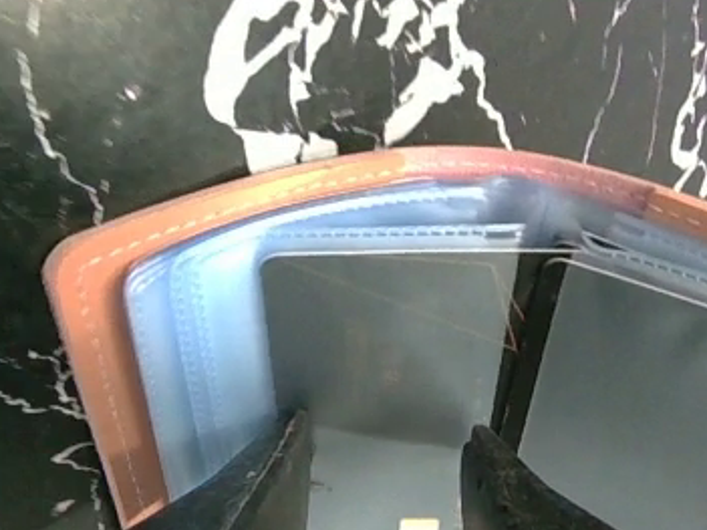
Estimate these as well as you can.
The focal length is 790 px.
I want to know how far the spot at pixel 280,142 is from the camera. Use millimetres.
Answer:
126 mm
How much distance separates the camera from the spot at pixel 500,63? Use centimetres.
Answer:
15.1 cm
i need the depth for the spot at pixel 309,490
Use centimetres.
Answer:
16.0 cm
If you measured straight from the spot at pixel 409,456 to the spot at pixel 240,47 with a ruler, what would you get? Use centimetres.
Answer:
8.6 cm
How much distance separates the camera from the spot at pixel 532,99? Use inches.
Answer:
6.5 in
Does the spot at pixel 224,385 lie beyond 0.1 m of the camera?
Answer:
yes
